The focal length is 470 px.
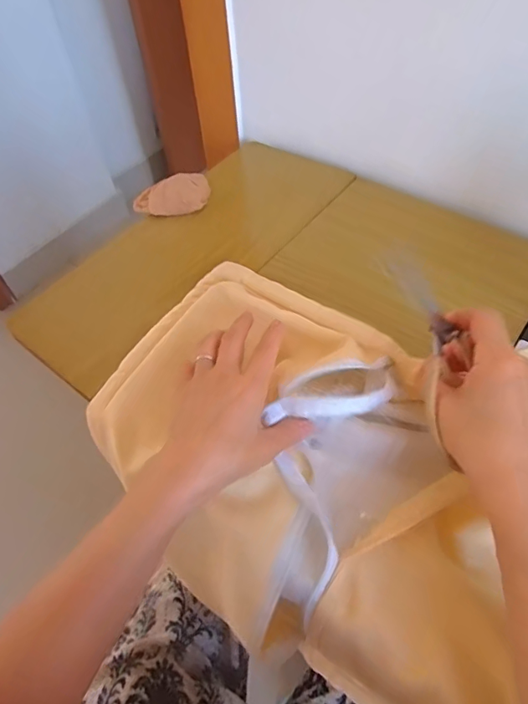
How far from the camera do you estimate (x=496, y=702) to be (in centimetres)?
26.9

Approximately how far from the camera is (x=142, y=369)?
16.43 inches

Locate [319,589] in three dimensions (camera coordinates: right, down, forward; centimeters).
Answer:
(3.7, 15.7, 32.0)

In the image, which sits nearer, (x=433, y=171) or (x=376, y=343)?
(x=376, y=343)

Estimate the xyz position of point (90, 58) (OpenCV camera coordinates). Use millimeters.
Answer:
(-594, -1008, 1542)

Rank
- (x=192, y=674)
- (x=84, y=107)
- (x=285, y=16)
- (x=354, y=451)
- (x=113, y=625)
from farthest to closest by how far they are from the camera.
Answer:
(x=84, y=107)
(x=285, y=16)
(x=192, y=674)
(x=354, y=451)
(x=113, y=625)

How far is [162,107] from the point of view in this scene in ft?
5.603

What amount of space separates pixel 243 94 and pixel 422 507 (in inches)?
22.94

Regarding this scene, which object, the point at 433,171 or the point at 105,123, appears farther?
the point at 105,123

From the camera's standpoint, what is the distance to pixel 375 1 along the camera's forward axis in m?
0.583

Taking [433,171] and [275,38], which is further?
[433,171]

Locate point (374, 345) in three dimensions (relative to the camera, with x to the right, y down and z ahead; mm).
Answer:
(88, -6, 374)

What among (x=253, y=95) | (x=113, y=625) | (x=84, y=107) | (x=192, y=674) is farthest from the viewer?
(x=84, y=107)

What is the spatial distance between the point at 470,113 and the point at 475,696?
64.1 centimetres

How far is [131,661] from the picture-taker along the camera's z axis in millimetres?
501

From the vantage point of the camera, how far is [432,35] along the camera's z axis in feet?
1.952

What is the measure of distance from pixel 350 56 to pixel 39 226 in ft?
4.779

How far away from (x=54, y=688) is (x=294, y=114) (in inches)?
27.11

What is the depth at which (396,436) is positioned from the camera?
364mm

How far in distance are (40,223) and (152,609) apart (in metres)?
1.566

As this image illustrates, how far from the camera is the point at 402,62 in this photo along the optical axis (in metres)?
0.619

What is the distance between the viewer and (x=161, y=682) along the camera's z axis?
1.636ft

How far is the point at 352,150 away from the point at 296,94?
4.51 inches
